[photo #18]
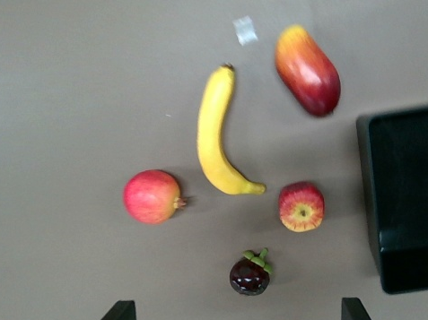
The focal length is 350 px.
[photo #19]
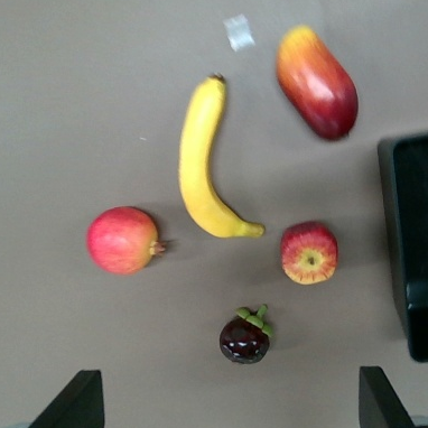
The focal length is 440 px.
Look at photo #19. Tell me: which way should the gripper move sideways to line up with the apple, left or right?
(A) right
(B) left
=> A
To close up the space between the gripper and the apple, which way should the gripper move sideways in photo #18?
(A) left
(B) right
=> B
